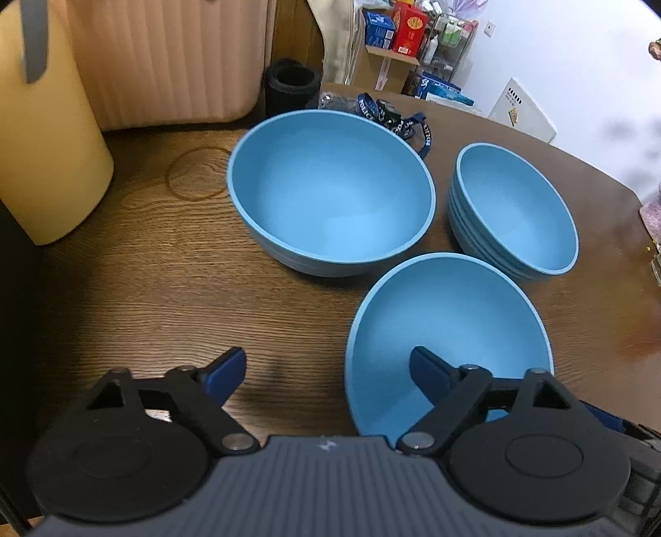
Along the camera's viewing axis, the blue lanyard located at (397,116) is 34.6 cm out.
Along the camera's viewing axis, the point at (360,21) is 137.1 cm out.
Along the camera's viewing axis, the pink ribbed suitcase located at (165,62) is 21.9 cm out.
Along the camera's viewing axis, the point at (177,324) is 21.7 cm out.
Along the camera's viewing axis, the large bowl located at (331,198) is 27.8 cm out.
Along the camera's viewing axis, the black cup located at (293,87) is 27.5 cm out.
